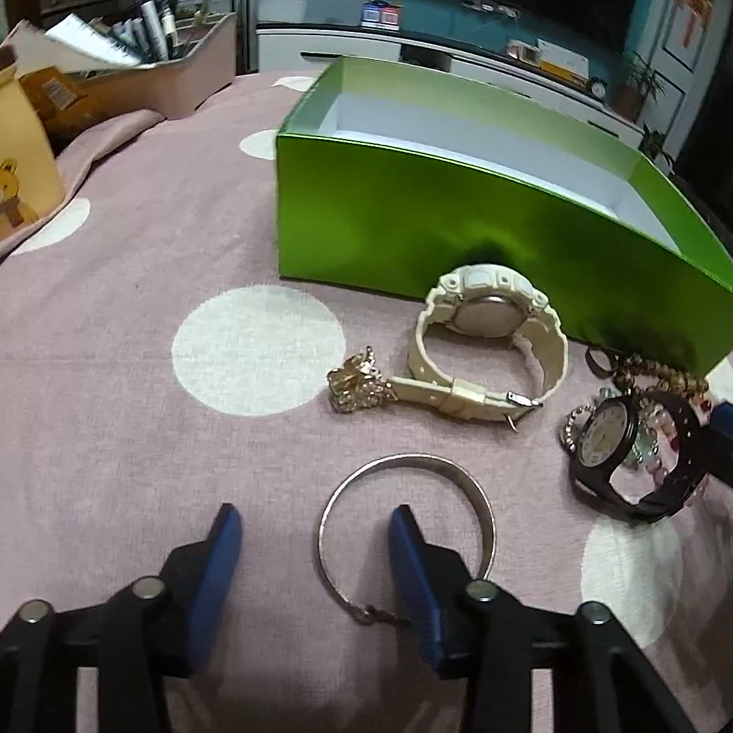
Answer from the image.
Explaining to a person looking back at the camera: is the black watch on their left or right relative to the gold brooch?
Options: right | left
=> left
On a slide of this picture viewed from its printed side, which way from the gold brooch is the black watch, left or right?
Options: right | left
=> right
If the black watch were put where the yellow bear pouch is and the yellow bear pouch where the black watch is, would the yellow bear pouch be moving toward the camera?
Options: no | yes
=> yes
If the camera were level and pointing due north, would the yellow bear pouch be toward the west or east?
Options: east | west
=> west
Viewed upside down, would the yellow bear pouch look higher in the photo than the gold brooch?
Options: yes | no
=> no
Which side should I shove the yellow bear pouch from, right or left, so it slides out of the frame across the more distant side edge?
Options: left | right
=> left
